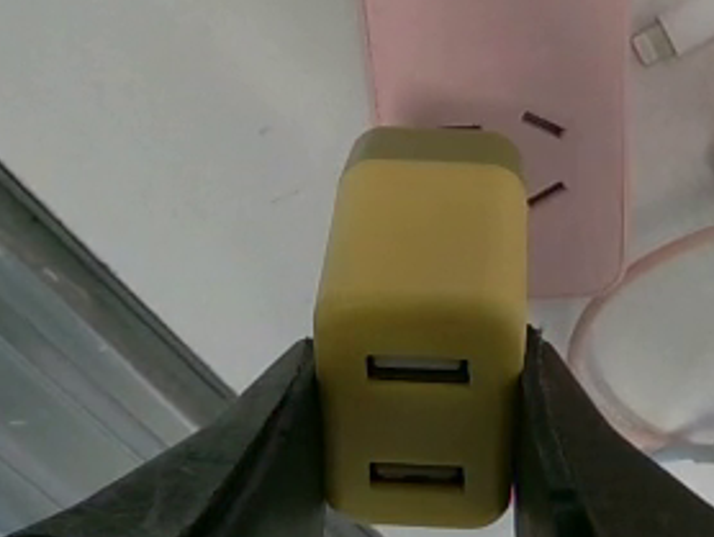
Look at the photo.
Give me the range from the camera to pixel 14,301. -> It's roughly 0.234 meters from the lens.
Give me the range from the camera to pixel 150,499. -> It's roughly 0.085 meters from the lens.
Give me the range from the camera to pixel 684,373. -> It's roughly 0.230 meters from the lens.
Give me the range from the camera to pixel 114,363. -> It's roughly 0.241 meters from the lens.
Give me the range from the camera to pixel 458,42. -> It's roughly 0.162 meters from the lens.
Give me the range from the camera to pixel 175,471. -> It's roughly 0.093 meters from the lens.
